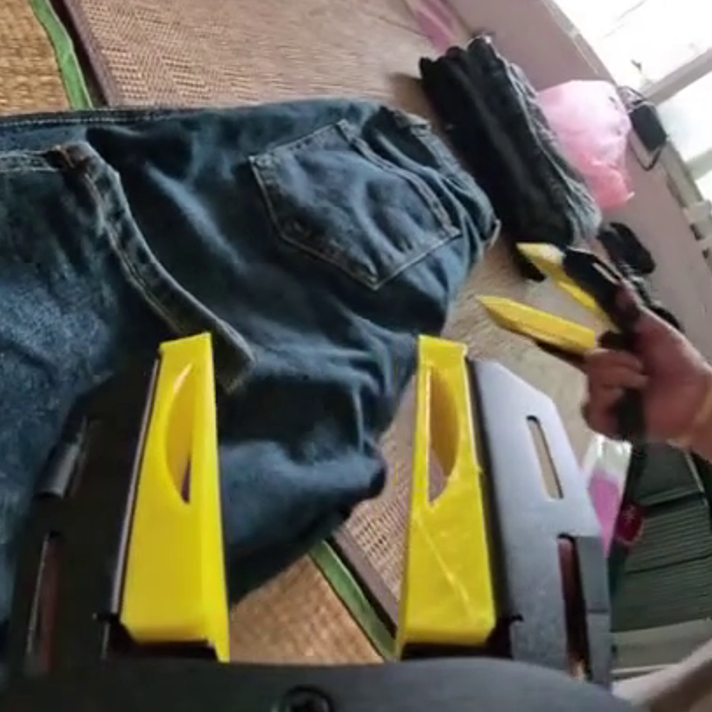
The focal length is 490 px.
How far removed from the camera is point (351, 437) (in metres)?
0.30

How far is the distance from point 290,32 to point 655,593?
2.17 m

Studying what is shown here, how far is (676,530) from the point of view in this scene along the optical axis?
1570mm

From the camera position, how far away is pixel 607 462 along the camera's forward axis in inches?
29.70

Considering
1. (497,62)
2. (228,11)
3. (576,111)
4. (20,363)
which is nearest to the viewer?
(20,363)

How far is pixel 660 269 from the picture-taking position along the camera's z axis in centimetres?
161.9

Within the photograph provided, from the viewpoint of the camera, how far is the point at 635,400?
325 mm

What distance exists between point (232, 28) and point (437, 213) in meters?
0.31

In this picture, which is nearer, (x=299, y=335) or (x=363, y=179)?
(x=299, y=335)

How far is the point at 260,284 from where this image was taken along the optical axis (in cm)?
30.5

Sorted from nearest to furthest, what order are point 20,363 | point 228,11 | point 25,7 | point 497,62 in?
point 20,363 < point 25,7 < point 228,11 < point 497,62

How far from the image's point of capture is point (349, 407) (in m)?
0.30

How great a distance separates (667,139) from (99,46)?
1.76 metres

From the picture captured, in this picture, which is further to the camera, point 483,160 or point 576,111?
point 576,111

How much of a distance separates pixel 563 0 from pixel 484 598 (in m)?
2.06

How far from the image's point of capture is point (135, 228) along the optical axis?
248 mm

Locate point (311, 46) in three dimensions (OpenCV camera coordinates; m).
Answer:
(-0.053, -0.407, 0.574)

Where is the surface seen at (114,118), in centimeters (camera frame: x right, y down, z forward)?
(-15.4, -15.3, 27.1)

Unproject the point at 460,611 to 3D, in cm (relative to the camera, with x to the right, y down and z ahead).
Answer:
(1.6, 3.7, 6.7)

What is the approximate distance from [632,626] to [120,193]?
2.33 meters

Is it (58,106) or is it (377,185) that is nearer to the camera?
(58,106)

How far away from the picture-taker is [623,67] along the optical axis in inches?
58.01

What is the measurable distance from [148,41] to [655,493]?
74.89 inches
